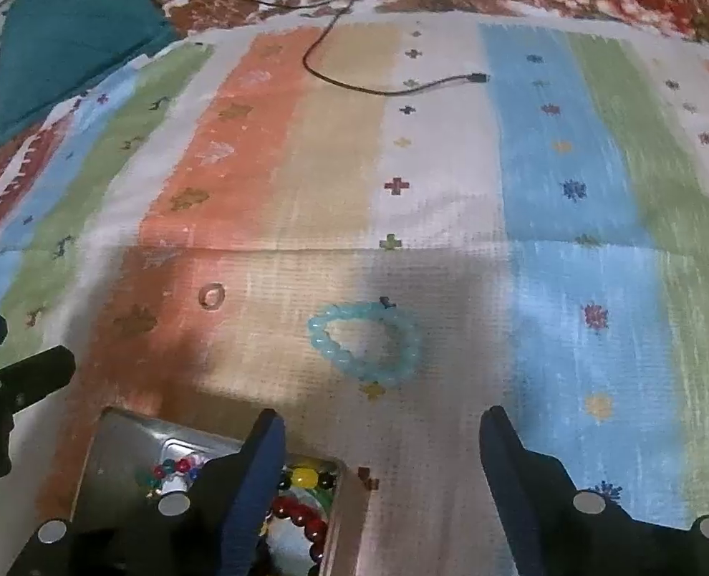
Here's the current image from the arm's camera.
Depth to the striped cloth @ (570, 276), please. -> 0.270 meters
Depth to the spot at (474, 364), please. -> 0.254 meters
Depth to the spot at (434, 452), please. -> 0.229 meters
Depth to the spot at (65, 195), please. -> 0.441 meters
